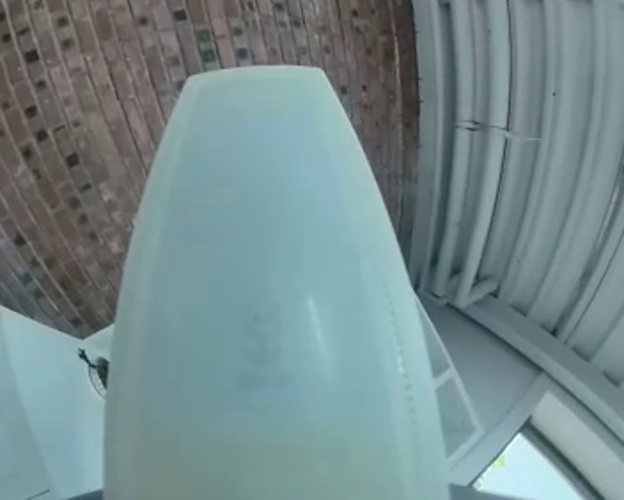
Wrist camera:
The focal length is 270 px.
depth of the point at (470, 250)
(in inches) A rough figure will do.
Close to 53 inches.
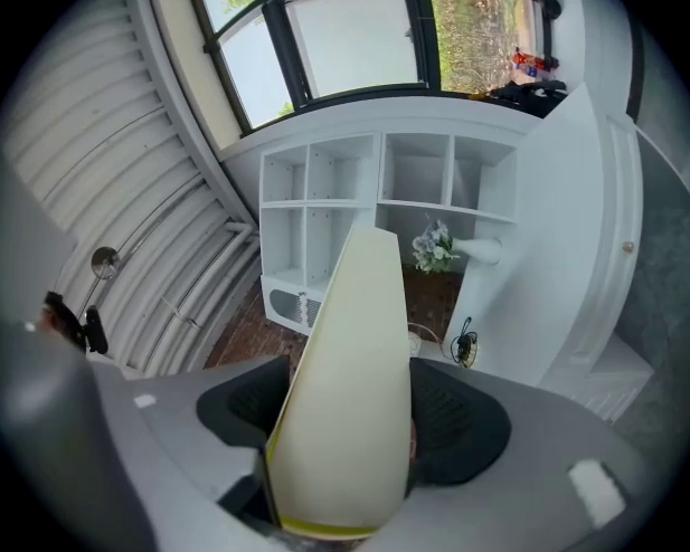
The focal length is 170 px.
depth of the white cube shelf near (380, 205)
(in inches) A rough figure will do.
Close to 24 inches.
